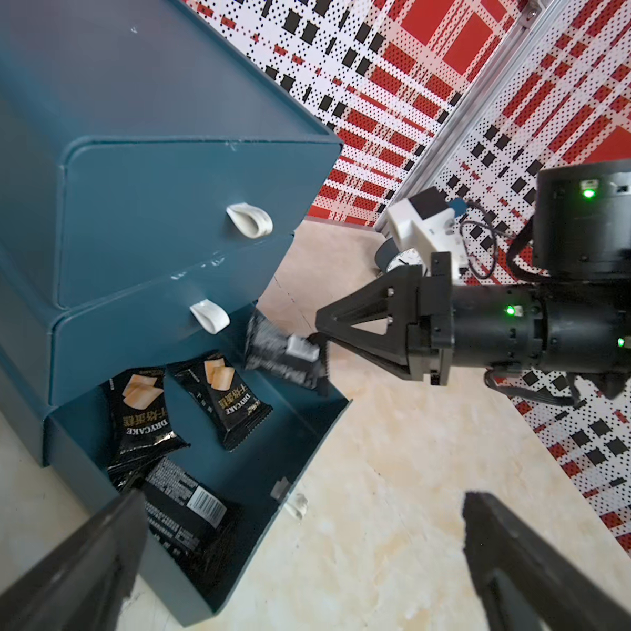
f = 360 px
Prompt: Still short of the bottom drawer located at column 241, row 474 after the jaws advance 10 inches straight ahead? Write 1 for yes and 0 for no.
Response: 0

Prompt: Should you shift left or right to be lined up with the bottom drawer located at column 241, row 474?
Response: The answer is left.

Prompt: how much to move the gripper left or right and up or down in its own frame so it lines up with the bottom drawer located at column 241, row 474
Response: Move the gripper 2.0 inches left and 6.3 inches down.

